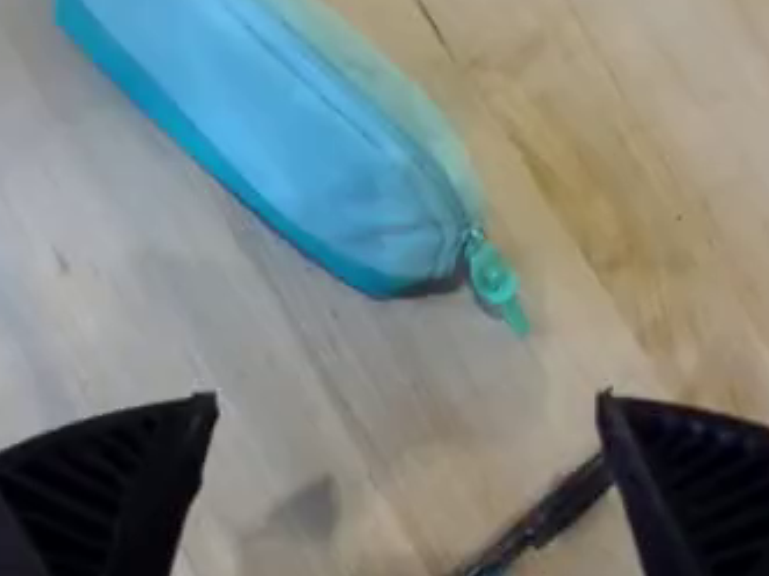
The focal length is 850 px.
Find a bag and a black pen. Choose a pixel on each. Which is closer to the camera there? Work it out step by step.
Bag: at (263, 105), depth ≈ 33.2 cm
Black pen: at (507, 546), depth ≈ 37.8 cm
Comparison: 33.2 < 37.8
Closer to the camera: bag
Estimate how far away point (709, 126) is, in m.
0.417
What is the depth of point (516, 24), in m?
0.421
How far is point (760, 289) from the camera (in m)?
0.405
